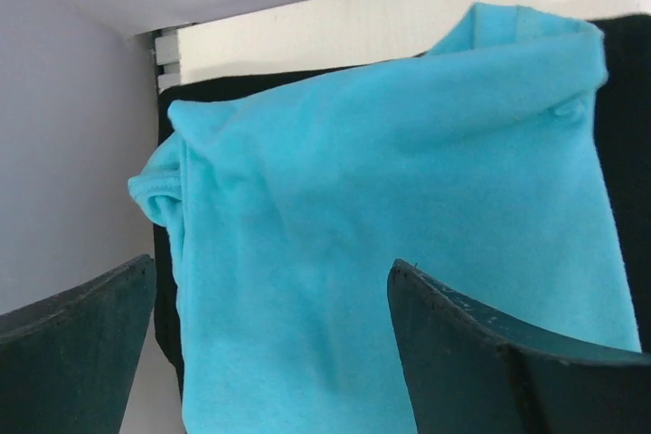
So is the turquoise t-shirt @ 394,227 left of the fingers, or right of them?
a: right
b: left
a
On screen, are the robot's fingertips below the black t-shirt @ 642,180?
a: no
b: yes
b
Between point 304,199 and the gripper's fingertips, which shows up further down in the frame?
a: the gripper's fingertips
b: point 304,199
a
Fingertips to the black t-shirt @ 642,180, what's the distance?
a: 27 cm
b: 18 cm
b
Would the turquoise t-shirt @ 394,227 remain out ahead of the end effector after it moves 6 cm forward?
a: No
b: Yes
a
